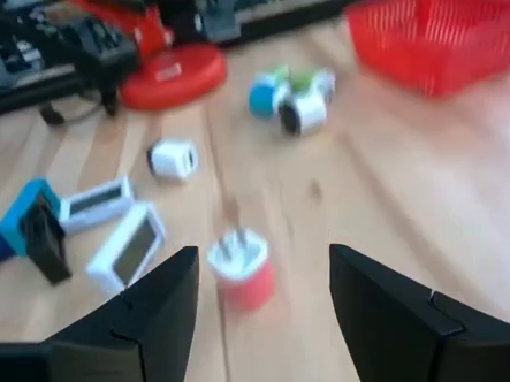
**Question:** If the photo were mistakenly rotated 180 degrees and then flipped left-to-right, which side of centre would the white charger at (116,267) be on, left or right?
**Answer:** left

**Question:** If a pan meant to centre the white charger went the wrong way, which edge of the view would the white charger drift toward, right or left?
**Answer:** left

